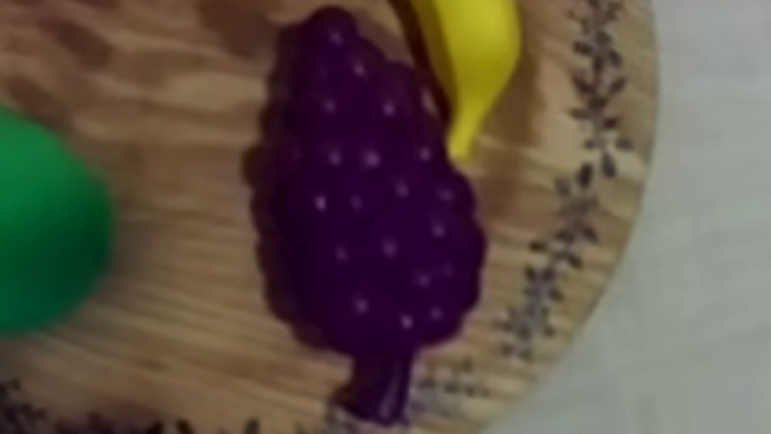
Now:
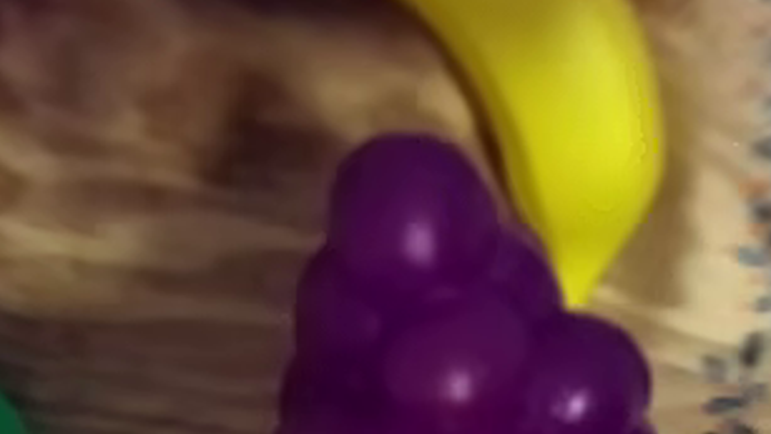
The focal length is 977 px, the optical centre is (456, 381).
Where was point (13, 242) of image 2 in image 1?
[100, 89]
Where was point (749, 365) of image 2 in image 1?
[584, 184]
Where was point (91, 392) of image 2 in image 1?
[140, 196]
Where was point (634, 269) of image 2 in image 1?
[504, 123]
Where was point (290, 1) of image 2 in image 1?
out of view
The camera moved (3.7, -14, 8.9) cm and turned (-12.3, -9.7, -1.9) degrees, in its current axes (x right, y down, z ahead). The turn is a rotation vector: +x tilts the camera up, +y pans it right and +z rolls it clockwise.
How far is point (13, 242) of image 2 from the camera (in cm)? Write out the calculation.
In image 1: (100, 89)
Lens distortion: too large to triangulate
Depth by eye ≈ 21.3 cm
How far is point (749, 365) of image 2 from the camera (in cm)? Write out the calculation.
In image 1: (584, 184)
Lens distortion: too large to triangulate
Depth by eye ≈ 23.5 cm
